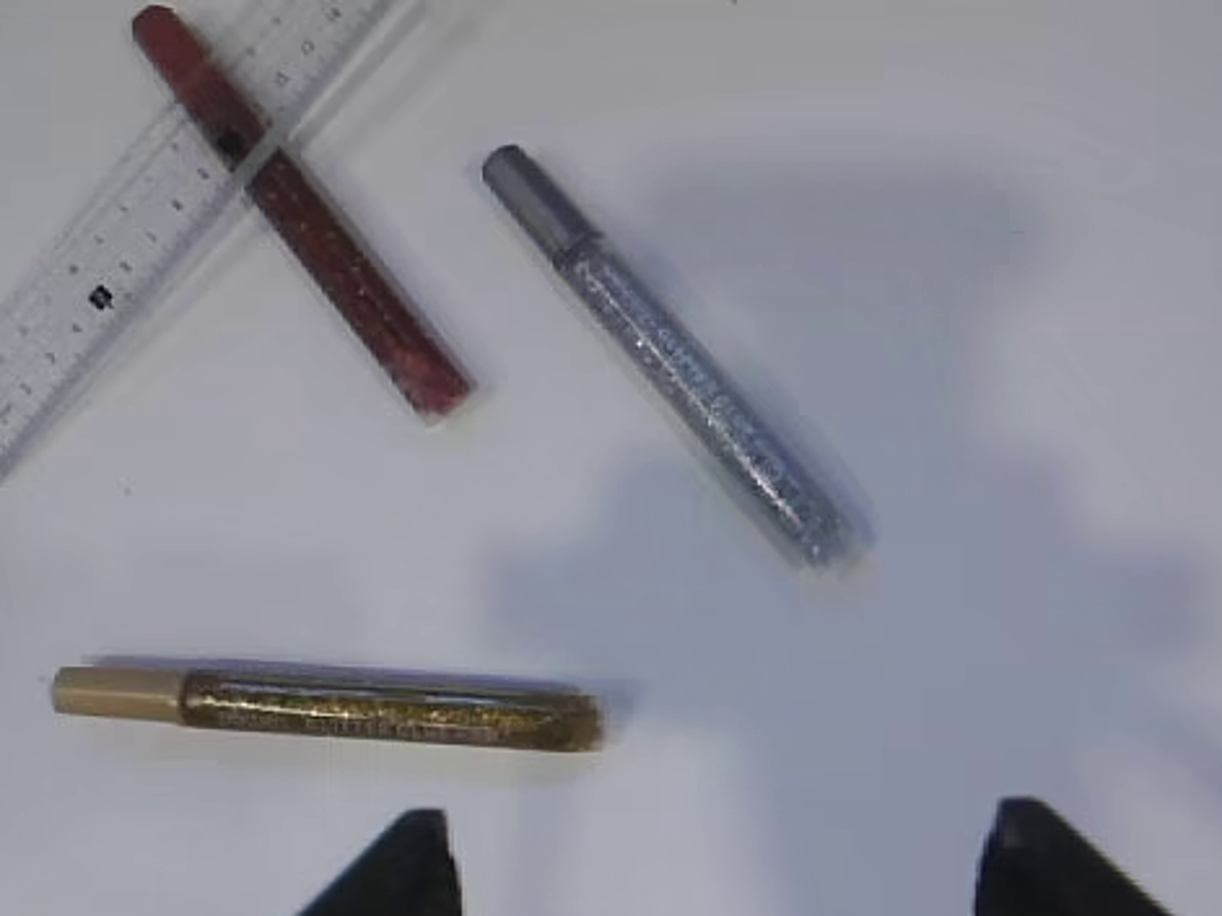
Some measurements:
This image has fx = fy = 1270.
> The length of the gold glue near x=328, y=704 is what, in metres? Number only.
0.131
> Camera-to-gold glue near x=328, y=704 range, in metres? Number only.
0.296
